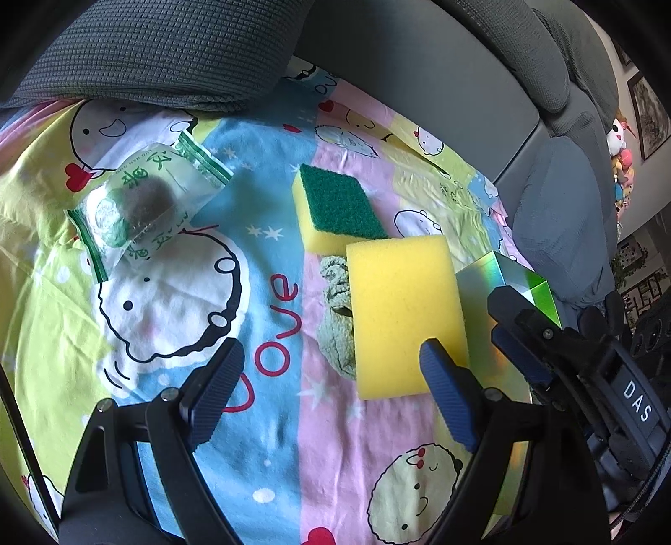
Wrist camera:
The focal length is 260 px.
<question>Compute the depth of the cartoon blanket at (273, 439) in camera coordinates.
1) 12.8 cm
2) 9.0 cm</question>
<answer>1) 12.8 cm</answer>
<question>distance camera point (539, 229)
1) 204.5 cm
2) 45.4 cm
3) 96.4 cm</question>
<answer>2) 45.4 cm</answer>
<question>If I'm looking through this camera, how far away is point (537, 368)?
1) 8.4 cm
2) 20.7 cm
3) 5.4 cm
4) 13.2 cm</question>
<answer>1) 8.4 cm</answer>
<question>what depth is point (258, 399) at
1) 65.0 cm
2) 38.6 cm
3) 13.6 cm
4) 22.9 cm</question>
<answer>3) 13.6 cm</answer>
<question>Which is at a greater distance from the camera, point (370, 101) or point (478, 146)?
1) point (370, 101)
2) point (478, 146)</question>
<answer>2) point (478, 146)</answer>
<question>What's the camera's distance to point (147, 178)?
1) 11.3 cm
2) 20.5 cm
3) 6.2 cm</question>
<answer>1) 11.3 cm</answer>
